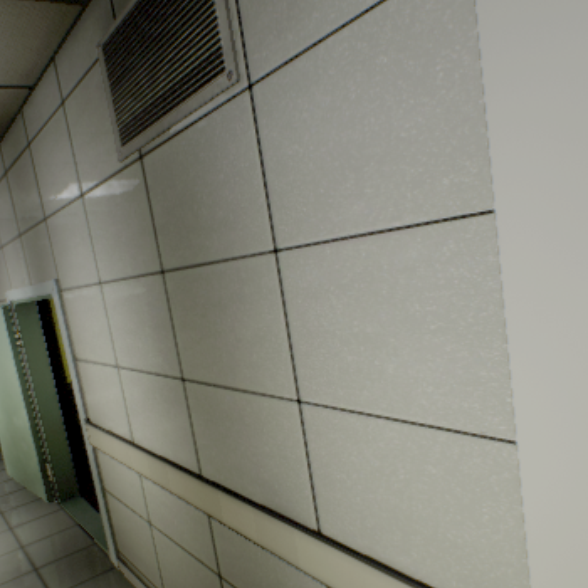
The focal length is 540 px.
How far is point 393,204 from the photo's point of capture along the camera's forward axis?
4.35ft

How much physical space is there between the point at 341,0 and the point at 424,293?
710mm

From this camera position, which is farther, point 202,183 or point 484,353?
point 202,183

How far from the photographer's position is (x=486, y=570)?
1282 mm

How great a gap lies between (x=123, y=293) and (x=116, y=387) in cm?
68

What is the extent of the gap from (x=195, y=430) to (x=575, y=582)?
1612mm

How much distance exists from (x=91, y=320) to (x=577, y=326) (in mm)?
2786

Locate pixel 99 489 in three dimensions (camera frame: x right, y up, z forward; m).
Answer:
(-1.43, -1.45, 3.70)

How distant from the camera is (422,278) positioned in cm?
130

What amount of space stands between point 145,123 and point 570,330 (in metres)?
1.72

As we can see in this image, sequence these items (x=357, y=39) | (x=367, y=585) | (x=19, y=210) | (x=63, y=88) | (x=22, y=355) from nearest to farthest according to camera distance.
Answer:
(x=357, y=39), (x=367, y=585), (x=63, y=88), (x=19, y=210), (x=22, y=355)

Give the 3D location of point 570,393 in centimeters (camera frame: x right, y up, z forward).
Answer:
(51, -19, 105)

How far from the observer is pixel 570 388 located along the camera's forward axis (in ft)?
3.44

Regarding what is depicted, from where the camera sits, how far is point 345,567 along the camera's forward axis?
1.60m

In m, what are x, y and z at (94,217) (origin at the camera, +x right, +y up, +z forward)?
(-1.07, 0.40, 2.83)

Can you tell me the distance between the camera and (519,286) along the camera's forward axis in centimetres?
109

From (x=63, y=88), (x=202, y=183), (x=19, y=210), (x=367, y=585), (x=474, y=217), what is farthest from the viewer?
(x=19, y=210)

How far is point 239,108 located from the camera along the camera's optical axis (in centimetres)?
172

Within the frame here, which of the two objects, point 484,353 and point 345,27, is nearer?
point 484,353

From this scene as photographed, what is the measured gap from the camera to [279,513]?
6.14 ft

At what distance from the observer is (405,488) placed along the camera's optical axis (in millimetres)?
1437

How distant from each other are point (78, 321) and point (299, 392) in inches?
87.6

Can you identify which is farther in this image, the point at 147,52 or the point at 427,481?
the point at 147,52
